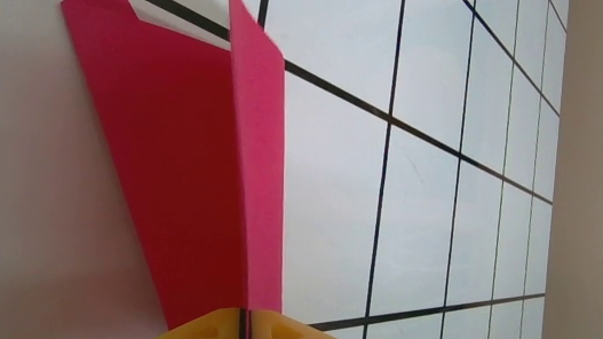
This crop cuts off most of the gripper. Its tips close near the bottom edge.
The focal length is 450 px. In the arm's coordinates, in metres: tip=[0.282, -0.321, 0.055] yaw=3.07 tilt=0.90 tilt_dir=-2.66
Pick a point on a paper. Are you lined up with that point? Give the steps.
Paper: pixel (191, 110)
Where the gripper would land, going straight down: (125, 287)
Error right in the image ≈ 0.021 m
Error up in the image ≈ 0.050 m
Image right, in the arm's axes = (cos(yaw), sin(yaw)) = (cos(3.07), sin(3.07)) = (-0.997, 0.072)
Image up, in the arm's axes = (-sin(yaw), cos(yaw)) = (-0.072, -0.997)
Move = error right * image right + error up * image up = 0.021 * (-0.997, 0.072) + 0.050 * (-0.072, -0.997) = (-0.025, -0.048) m
New position = tip + move = (0.282, -0.321) + (-0.025, -0.048) = (0.257, -0.369) m
Distance to move = sqrt((-0.025)^2 + (-0.048)^2) = 0.054 m
Lined up (within 0.02 m)? 0.054 >= 0.02, so no
